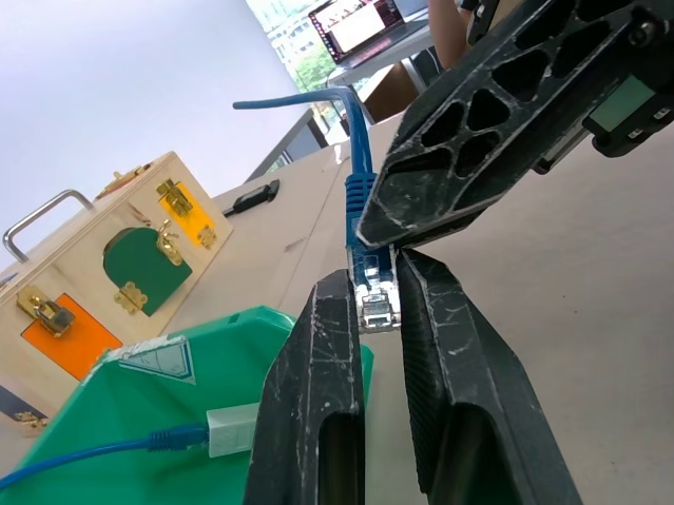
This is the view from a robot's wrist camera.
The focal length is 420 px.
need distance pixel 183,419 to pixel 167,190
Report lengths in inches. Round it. ~11 inches.
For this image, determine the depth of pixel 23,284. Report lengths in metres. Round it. ~0.33 metres.
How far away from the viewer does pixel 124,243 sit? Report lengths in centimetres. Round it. ~40 centimetres.
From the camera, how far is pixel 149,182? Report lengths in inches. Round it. ~18 inches.
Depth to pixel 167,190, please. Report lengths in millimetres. ~464 millimetres.
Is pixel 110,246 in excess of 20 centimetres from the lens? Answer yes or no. Yes.
